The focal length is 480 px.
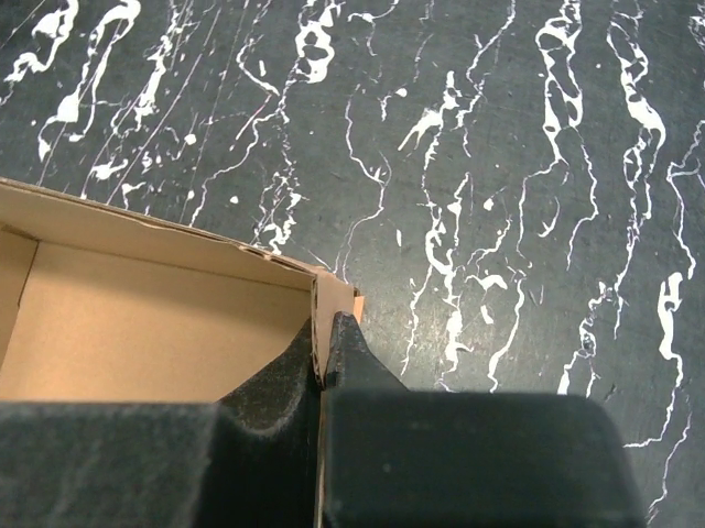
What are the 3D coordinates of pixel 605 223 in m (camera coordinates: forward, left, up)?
(0.292, -0.156, 0.025)

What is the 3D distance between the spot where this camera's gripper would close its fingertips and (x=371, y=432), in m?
0.118

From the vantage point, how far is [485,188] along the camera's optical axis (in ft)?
0.968

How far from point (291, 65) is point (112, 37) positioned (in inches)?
4.62

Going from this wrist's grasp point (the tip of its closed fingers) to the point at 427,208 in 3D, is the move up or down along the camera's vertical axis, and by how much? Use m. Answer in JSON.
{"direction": "up", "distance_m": 0.053}

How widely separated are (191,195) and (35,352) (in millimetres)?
124

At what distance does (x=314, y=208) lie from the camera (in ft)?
0.954

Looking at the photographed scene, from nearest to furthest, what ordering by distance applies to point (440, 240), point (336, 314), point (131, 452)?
point (131, 452), point (336, 314), point (440, 240)

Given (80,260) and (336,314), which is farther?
(80,260)

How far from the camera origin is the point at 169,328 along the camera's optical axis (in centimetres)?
26.5

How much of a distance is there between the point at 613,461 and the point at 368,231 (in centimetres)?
26.1

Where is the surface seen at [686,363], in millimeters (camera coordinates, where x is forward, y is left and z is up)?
(279, -198, -59)

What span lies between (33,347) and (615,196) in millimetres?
357

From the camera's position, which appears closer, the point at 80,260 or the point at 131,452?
the point at 131,452

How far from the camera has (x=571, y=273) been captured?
0.287m

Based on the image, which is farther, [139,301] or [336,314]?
[139,301]

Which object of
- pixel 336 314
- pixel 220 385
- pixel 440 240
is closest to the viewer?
pixel 336 314

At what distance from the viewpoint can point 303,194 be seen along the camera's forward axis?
11.51 inches

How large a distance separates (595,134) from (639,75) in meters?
0.054

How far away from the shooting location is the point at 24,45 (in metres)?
0.306

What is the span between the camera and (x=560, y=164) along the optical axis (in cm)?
29.9

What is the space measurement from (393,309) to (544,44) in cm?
20.3

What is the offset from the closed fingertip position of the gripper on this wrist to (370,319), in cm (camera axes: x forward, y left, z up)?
(13.1, -1.8, -1.3)

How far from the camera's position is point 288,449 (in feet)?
0.166

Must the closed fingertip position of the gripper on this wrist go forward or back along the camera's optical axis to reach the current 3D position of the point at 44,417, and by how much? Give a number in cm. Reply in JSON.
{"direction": "back", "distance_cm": 11.7}

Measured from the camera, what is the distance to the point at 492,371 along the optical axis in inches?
10.87

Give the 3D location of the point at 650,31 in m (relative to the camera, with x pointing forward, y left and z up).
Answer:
(0.316, -0.199, 0.156)
